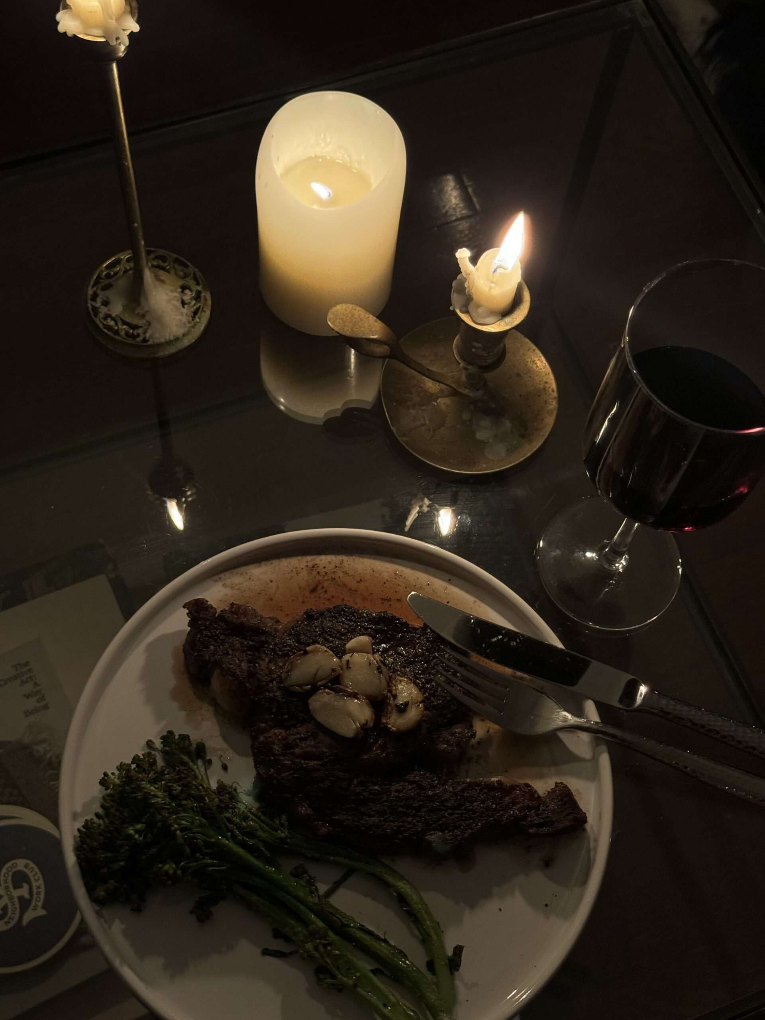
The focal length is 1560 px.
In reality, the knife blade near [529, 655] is 0.018 m wide.
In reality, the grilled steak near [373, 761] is 0.108 m wide.
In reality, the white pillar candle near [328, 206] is 0.075 m wide.
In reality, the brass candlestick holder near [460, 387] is 0.110 m wide.
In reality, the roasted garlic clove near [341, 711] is 0.020 m wide.
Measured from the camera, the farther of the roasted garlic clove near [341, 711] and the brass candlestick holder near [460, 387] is the brass candlestick holder.
